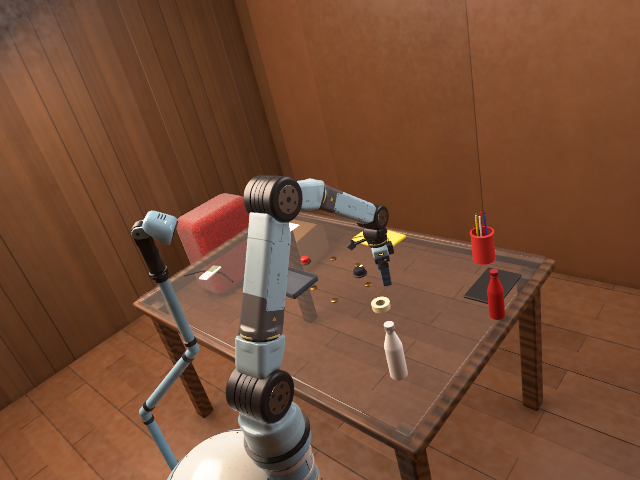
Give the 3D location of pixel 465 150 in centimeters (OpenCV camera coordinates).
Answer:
(88.0, -54.1, 302.4)

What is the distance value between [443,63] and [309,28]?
1.011 metres

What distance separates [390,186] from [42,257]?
233.6 cm

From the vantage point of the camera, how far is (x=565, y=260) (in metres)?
2.948

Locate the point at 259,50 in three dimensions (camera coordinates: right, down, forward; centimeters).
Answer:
(-47.3, -148.0, 390.5)

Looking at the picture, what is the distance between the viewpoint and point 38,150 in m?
3.009

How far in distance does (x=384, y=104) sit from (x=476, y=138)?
0.655m

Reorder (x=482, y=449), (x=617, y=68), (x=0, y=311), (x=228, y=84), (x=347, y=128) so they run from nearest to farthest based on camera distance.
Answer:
(x=482, y=449), (x=617, y=68), (x=0, y=311), (x=347, y=128), (x=228, y=84)

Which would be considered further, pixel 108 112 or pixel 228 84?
pixel 228 84

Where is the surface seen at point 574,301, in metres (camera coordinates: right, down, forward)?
(1.416, 0.342, 2.781)

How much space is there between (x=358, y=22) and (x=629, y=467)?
2.668 metres

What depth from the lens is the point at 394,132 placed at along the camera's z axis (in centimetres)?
330.9

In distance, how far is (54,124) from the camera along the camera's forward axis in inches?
120.03

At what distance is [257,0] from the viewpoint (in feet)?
11.566

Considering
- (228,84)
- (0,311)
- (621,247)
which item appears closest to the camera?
(621,247)

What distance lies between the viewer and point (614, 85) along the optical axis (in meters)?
2.331

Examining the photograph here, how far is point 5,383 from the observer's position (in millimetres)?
3094

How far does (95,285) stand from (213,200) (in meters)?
0.996

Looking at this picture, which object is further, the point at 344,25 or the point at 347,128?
the point at 347,128

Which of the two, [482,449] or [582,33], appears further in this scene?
[582,33]

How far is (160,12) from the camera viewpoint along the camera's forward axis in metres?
3.415

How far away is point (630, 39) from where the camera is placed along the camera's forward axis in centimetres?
220.2

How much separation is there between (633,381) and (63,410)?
3.042 meters
